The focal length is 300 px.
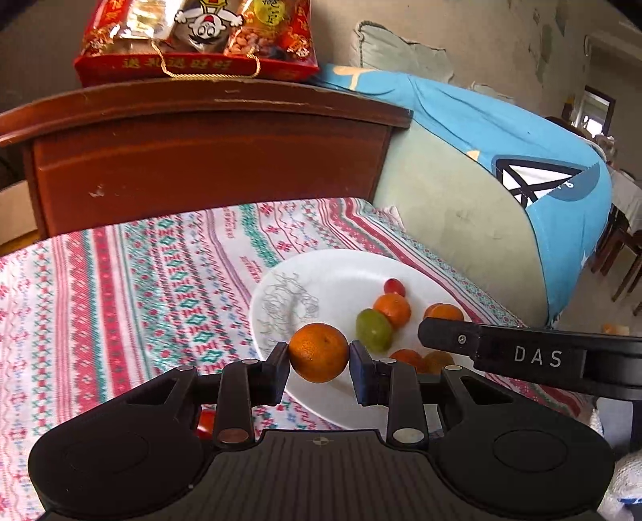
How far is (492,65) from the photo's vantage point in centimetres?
88.2

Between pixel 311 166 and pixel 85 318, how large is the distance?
295mm

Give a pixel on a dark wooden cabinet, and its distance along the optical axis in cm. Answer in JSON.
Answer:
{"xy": [209, 160], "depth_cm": 26.5}

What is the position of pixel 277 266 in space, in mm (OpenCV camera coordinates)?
(-41, -8, 270)

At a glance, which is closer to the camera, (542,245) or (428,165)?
(542,245)

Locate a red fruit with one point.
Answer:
(206,425)

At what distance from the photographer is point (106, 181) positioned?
21.0 cm

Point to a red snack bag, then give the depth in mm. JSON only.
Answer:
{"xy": [200, 40], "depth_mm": 311}

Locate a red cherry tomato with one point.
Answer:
(395,287)

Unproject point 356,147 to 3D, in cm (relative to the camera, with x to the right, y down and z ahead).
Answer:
(4.6, -17.1, 37.2)

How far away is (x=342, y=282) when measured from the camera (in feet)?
0.945

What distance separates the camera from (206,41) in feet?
1.039

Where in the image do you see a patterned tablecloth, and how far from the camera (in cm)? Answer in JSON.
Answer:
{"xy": [120, 289], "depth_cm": 21.6}

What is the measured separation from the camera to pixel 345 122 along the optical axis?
0.332m

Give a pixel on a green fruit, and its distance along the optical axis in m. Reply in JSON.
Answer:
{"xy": [374, 329], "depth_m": 0.218}

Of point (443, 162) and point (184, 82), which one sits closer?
point (184, 82)

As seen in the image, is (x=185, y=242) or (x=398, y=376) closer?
(x=398, y=376)

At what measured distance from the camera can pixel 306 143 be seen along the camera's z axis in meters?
0.321

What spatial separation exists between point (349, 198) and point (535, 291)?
0.920 feet

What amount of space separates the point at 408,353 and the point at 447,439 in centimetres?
14.8

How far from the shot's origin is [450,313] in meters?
0.241

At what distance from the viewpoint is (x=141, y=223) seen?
248 millimetres

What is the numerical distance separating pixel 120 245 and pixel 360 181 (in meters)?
0.325
